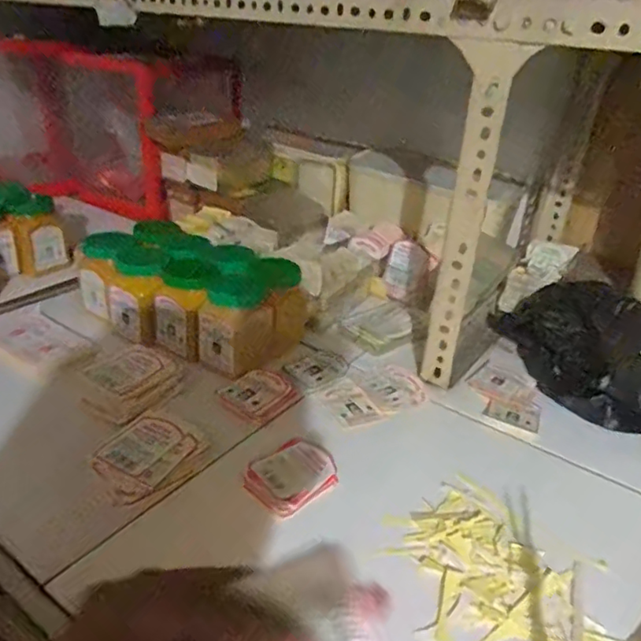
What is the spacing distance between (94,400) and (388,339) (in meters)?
0.368

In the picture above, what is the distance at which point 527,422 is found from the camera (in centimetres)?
61.2

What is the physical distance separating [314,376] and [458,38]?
14.75 inches

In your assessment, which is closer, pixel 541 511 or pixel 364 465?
pixel 541 511

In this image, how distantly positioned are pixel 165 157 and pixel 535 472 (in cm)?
77.1

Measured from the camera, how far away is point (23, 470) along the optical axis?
499mm

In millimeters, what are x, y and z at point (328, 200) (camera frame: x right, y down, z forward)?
(15, -224, 1040)

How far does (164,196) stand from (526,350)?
69.9 centimetres

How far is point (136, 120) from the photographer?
3.148ft

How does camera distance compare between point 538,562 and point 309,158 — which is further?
point 309,158

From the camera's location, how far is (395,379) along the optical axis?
2.224 feet

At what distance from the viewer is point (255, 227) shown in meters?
0.864

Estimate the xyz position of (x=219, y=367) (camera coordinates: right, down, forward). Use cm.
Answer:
(-11.6, 5.4, 63.8)

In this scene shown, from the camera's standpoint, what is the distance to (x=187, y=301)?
634mm

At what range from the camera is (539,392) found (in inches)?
25.77

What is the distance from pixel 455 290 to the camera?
0.597 meters

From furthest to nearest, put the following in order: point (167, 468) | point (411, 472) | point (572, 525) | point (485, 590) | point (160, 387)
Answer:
point (411, 472) > point (572, 525) > point (160, 387) > point (167, 468) > point (485, 590)

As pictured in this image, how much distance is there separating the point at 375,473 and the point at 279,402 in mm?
296

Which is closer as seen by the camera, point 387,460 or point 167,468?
point 167,468

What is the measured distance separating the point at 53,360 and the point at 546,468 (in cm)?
64.5

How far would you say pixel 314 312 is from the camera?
72.2 cm

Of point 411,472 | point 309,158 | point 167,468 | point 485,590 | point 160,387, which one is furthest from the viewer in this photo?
point 309,158

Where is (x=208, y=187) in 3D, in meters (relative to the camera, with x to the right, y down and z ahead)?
(-0.191, -0.226, 0.951)
